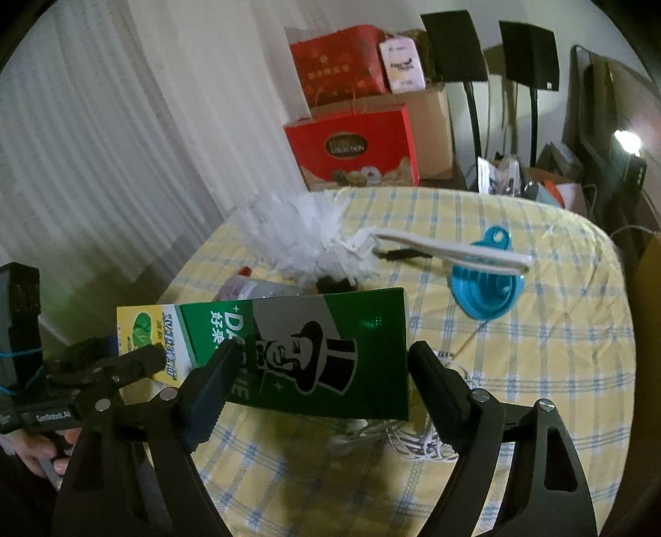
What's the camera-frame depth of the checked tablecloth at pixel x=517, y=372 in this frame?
~13.6 centimetres
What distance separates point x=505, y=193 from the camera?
~45.5 centimetres
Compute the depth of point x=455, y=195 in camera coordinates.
~29.2 centimetres
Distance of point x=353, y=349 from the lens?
~9.3 centimetres
